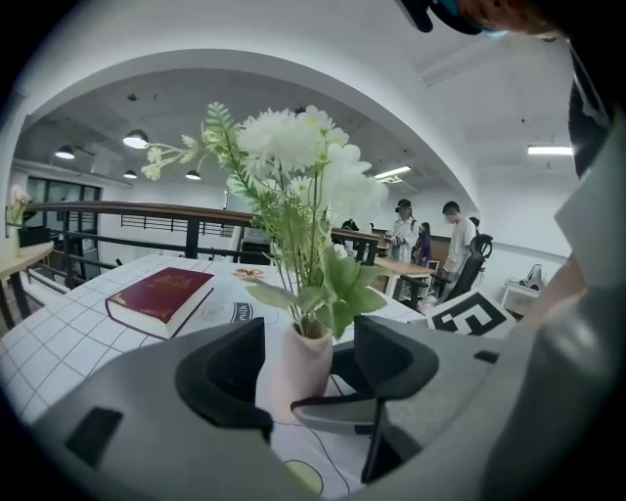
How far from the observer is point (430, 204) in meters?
3.56

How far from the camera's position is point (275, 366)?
18.7cm

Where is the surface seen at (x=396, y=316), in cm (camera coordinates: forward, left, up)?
(37.6, -24.6, -19.8)

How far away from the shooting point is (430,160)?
1456 mm

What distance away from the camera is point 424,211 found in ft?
12.20

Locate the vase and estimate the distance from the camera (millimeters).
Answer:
(294, 363), 105 millimeters

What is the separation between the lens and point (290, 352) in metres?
0.11

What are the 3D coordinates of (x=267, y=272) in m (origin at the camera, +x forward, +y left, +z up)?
(0.609, 0.192, -0.100)

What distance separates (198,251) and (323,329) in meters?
0.91

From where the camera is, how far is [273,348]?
222 millimetres

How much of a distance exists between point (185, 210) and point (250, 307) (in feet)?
2.32

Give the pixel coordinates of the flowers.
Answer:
[294, 167]

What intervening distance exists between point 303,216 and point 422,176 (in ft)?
17.01

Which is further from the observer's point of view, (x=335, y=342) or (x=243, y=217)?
(x=243, y=217)

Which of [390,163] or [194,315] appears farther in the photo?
[390,163]

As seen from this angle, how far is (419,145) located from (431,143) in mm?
209

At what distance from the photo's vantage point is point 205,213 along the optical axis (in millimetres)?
684

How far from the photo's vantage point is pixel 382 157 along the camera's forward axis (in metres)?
3.44
